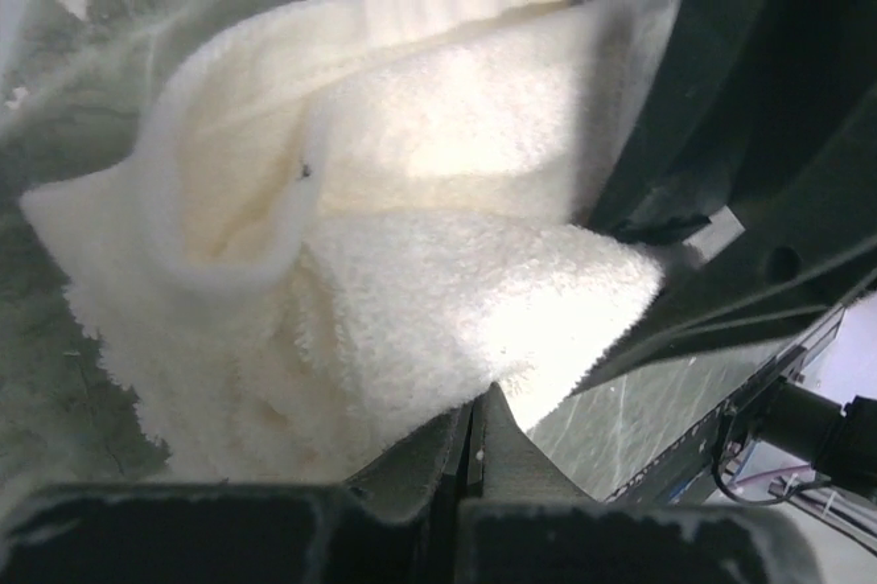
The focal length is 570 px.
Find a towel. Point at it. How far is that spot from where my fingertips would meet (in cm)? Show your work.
Where the fingertips would meet: at (477, 387), depth ≈ 14.9 cm
Towel: at (328, 260), depth ≈ 10.4 cm
Forward = object depth − fingertip depth = 10.4 − 14.9 = -4.5 cm
Right of the fingertips ≈ -2.5 cm
Down from the fingertips ≈ -2.8 cm
Straight-line distance = √(forward² + right² + down²) = √((-4.5)² + (-2.5)² + (-2.8)²) = 5.9 cm
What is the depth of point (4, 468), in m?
0.107
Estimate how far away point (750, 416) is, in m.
0.517
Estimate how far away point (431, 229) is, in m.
0.116
